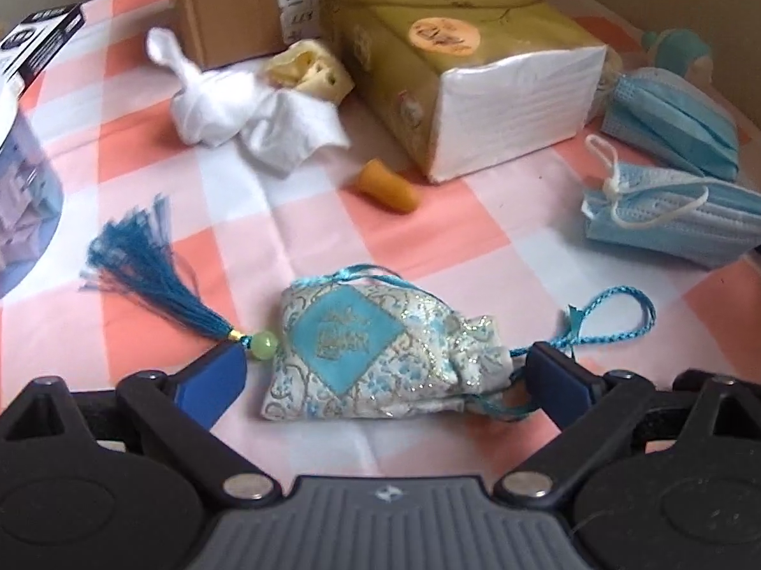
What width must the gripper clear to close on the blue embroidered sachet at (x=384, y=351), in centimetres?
6.8 centimetres.
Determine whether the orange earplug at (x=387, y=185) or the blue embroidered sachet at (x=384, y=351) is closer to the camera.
The blue embroidered sachet.
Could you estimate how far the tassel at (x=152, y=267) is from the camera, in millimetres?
177 millimetres.
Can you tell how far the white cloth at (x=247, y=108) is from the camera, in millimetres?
208 millimetres.
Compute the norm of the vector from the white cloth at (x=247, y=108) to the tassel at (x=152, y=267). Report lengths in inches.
3.3 inches.
